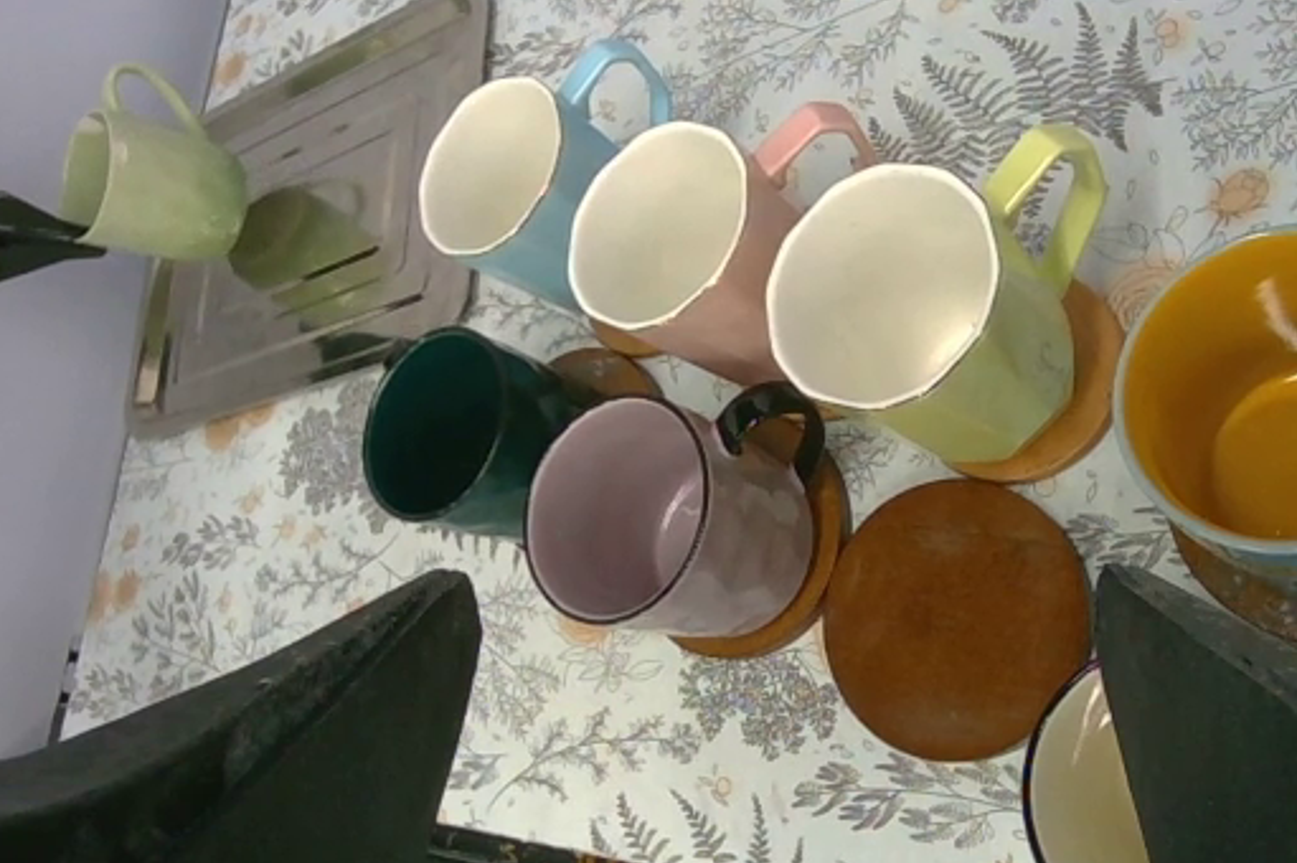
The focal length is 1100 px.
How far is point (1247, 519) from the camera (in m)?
0.37
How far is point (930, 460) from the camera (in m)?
0.46
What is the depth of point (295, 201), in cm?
75.6
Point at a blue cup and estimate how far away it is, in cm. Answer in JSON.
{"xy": [521, 148], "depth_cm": 46.9}
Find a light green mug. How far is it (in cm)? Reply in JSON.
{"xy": [156, 186], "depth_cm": 70.7}
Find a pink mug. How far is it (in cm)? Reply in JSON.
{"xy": [663, 463], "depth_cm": 46.5}
